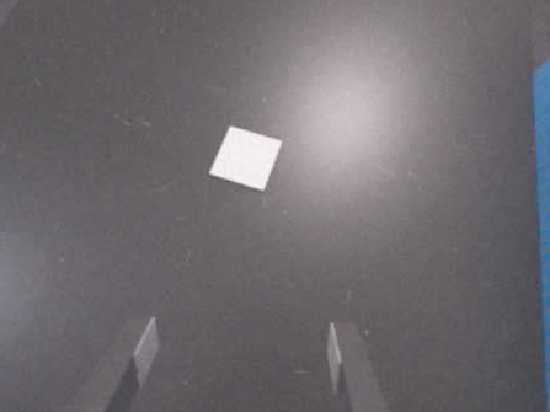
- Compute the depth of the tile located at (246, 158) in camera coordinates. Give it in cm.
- Roughly 40 centimetres from the viewpoint.
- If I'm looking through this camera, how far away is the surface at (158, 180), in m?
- Maybe 0.39 metres.
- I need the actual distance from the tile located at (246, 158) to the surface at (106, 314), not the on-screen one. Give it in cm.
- About 23 centimetres, straight-line.
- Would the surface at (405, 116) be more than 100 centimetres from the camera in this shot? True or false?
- false
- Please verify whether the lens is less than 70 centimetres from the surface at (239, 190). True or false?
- true
